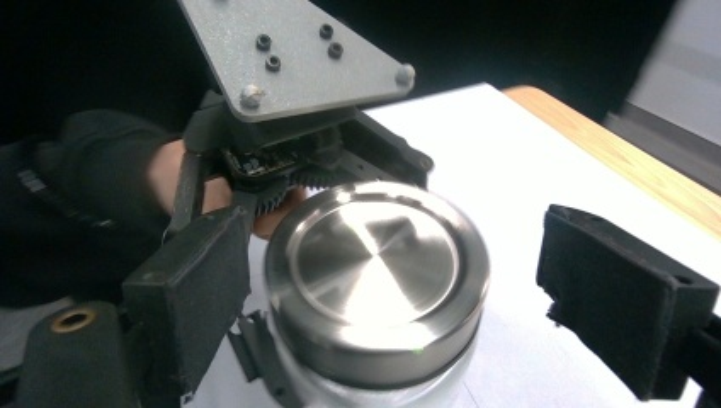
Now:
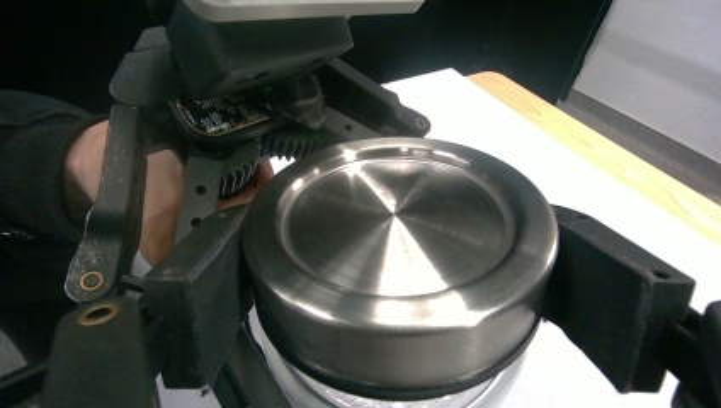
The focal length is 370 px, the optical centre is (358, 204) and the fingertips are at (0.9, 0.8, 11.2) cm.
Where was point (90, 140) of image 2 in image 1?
[166, 156]
